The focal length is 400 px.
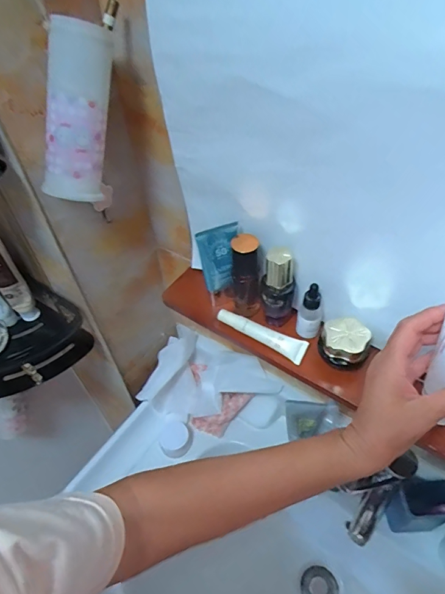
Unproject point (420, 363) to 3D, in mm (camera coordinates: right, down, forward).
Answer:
(192, 64, 383)

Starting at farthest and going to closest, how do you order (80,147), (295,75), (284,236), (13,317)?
(13,317)
(284,236)
(80,147)
(295,75)

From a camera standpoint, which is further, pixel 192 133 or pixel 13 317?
pixel 13 317

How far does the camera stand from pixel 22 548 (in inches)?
9.60

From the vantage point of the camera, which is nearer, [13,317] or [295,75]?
[295,75]

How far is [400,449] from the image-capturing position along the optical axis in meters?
0.33

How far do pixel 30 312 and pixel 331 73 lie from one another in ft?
1.82

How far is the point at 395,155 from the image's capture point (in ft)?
1.04

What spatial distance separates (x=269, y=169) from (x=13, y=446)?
724 mm

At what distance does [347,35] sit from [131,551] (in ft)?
1.45

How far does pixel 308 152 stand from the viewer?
1.165 feet

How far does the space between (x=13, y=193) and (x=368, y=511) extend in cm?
60.1

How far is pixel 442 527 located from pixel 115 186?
2.242 feet

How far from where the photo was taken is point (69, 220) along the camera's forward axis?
1.572 feet

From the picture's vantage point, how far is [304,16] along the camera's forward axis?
0.984ft

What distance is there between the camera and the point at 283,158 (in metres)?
0.37

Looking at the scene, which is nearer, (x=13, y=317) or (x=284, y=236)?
(x=284, y=236)

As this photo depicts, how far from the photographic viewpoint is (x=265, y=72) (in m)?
0.33

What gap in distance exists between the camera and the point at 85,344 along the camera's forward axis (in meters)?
0.61

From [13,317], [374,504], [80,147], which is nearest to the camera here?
[80,147]

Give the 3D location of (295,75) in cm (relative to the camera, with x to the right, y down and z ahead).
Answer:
(5.9, -17.8, 31.9)

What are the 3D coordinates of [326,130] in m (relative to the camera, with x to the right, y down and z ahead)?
(0.087, -0.139, 0.331)

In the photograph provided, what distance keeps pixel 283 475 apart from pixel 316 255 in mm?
229
